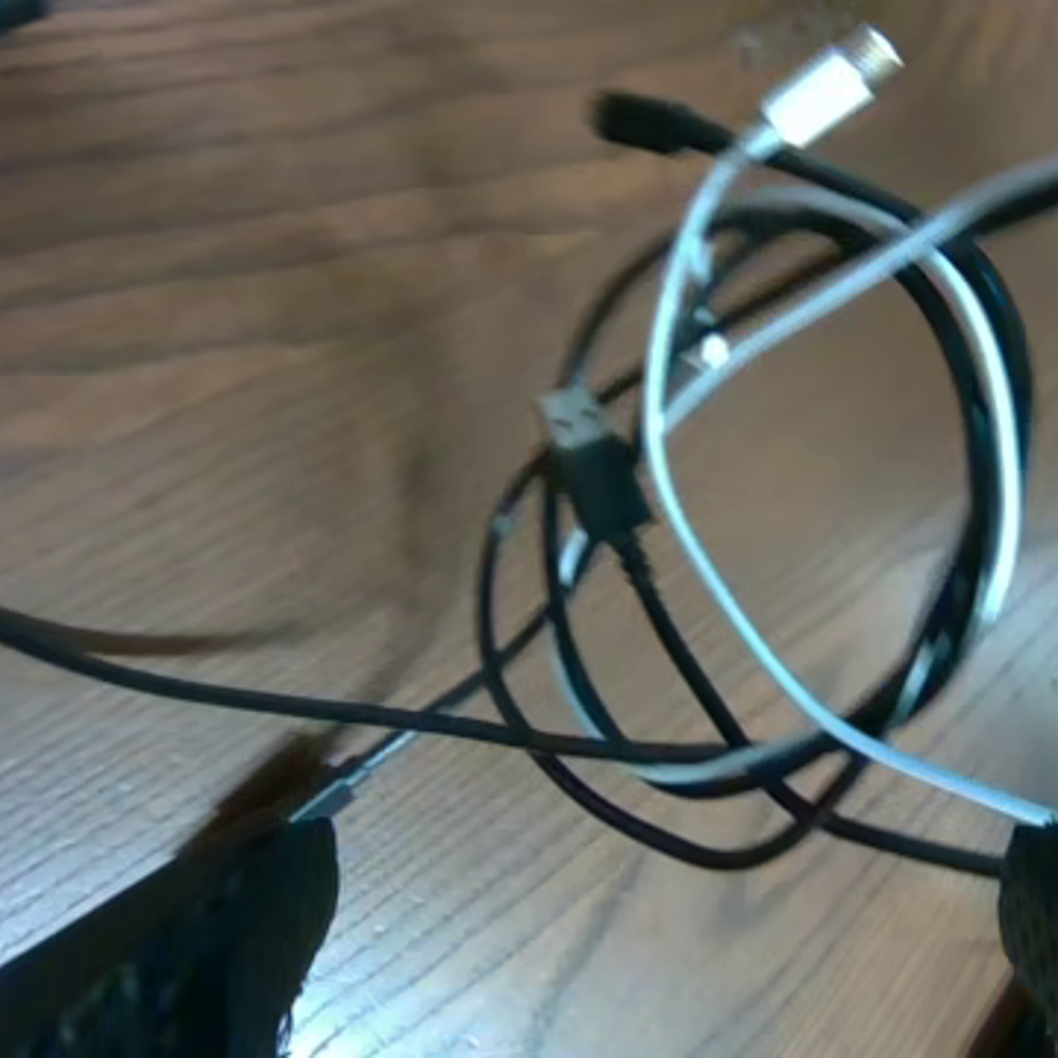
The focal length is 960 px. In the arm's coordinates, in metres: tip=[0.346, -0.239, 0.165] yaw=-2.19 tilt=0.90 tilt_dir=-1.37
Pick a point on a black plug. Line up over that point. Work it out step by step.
Black plug: pixel (592, 456)
Going straight down, the gripper lands at: (194, 754)
Gap right in the picture ≈ 0.047 m
Gap up in the picture ≈ 0.064 m
Picture right, in the arm's axes = (cos(yaw), sin(yaw)) = (cos(-2.19), sin(-2.19)) = (-0.580, -0.814)
Picture up, in the arm's axes = (-sin(yaw), cos(yaw)) = (0.814, -0.580)
Move = gap right × picture right + gap up × picture up = 0.047 × (-0.580, -0.814) + 0.064 × (0.814, -0.580) = (0.025, -0.075) m
Target = tip + move = (0.346, -0.239) + (0.025, -0.075) = (0.371, -0.314) m
Length of the move = √(0.025² + (-0.075)²) = 0.079 m
Lined up already (within 0.02 m)? 0.079 ≥ 0.02, so no
